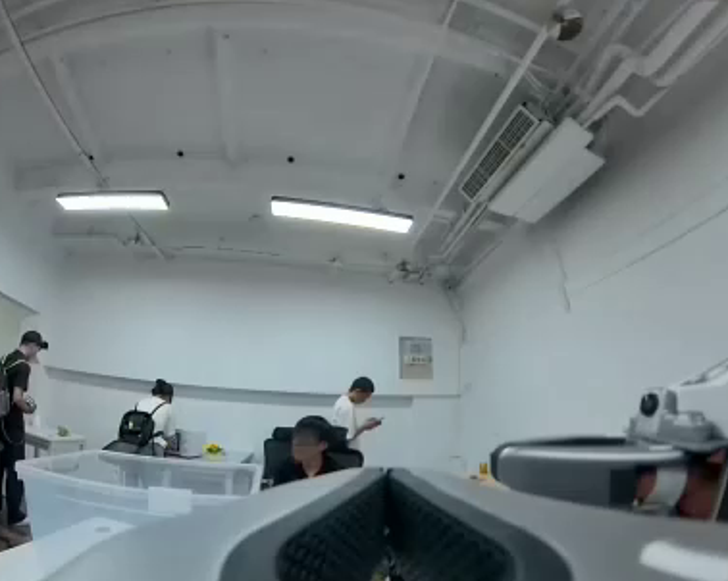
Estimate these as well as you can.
Camera-to-surface at x=534, y=106 range (m)? Return JSON.
Answer:
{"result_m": 1.58}
Which object lies further away from the lens, the surface at x=509, y=66 or the surface at x=289, y=397? Return JSON.
Answer:
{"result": "surface at x=289, y=397"}
Range to the surface at x=201, y=404 (m)? Return JSON.
Answer:
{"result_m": 2.91}
I'd like to know how much farther the surface at x=490, y=222 is than the surface at x=565, y=135 from where the camera is. [m] Return JSON.
Answer:
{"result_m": 1.35}
The surface at x=195, y=189 — depth (m)? Return JSON.
Answer:
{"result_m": 2.78}
Now find how far the surface at x=289, y=397 is from the surface at x=509, y=66. [m] Return JSON.
Answer:
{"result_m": 3.64}
Measure the straight-line distance from the surface at x=565, y=135 to the surface at x=534, y=106. [m] Return JSON.
Answer:
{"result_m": 0.27}
